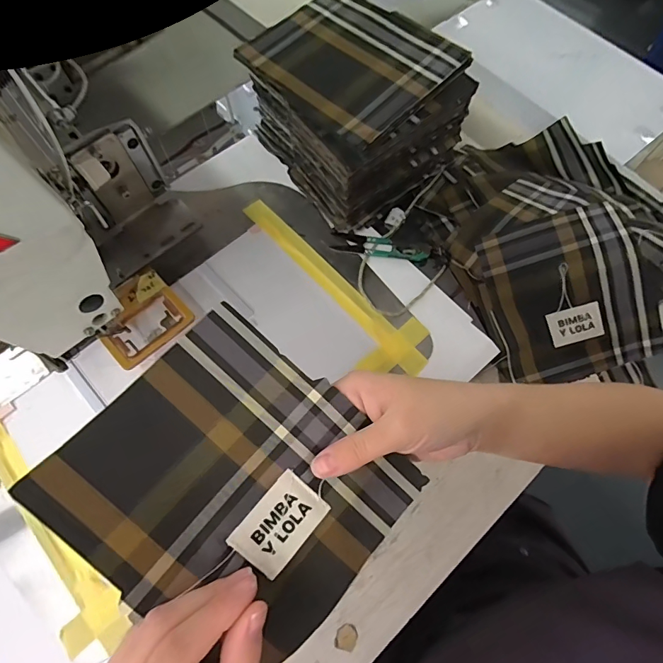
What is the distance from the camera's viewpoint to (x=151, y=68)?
56.9 cm

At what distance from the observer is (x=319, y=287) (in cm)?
43.8

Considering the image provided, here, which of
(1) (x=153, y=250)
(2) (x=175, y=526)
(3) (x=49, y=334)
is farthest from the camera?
(1) (x=153, y=250)

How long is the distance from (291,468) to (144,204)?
1.118 ft

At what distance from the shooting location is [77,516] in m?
0.201

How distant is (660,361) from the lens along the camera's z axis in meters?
1.778

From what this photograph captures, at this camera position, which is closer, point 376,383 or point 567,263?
point 376,383

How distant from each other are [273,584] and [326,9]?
0.495 metres

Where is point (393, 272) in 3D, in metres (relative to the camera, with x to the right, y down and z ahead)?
(0.066, -0.060, 0.441)

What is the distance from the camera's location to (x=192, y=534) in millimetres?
215

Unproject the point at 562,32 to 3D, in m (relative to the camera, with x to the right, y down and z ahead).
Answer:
(0.286, -0.368, 0.533)

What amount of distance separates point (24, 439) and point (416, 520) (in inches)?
14.47

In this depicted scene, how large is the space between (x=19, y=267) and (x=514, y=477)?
40.7cm

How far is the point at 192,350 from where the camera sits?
24.0 cm

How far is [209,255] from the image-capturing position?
46.5 centimetres

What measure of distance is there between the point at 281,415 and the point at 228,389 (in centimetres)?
3.3

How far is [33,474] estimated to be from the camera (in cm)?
20.1

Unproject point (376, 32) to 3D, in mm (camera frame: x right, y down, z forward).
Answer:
(43, -279, 409)

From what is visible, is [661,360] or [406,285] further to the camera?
[661,360]

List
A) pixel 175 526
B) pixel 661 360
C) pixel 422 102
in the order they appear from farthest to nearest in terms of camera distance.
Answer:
pixel 661 360
pixel 422 102
pixel 175 526

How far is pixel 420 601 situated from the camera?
338 millimetres

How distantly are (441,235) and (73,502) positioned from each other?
400 mm

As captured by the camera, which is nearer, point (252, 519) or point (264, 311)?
point (252, 519)
